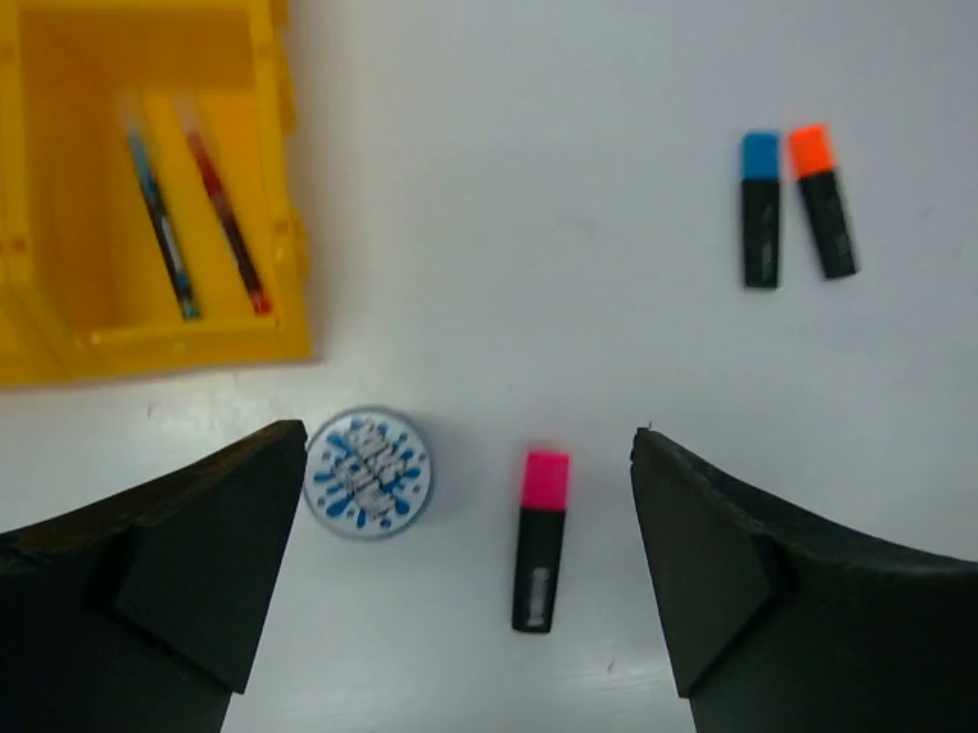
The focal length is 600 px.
Give me the side offset to the teal pen at (144, 171), measured from the fingertips.
A. left by 0.19 m
B. right by 0.19 m
A. left by 0.19 m
Check whether the blue-capped highlighter at (758, 151) lies right of the TCP.
A. No
B. Yes
B. Yes
How far apart are the jaw tips and the yellow tray at (86, 283)?
A. 0.28 m
B. 0.60 m
C. 0.13 m
A. 0.28 m
0.2 m forward along the gripper axis — would that still leave it short of the blue-capped highlighter at (758, 151)?
A. Yes
B. No
A. Yes
How far does the camera sit from the teal pen at (144, 171)?
A. 1.65 m
B. 0.75 m
C. 0.34 m
D. 0.16 m
C. 0.34 m
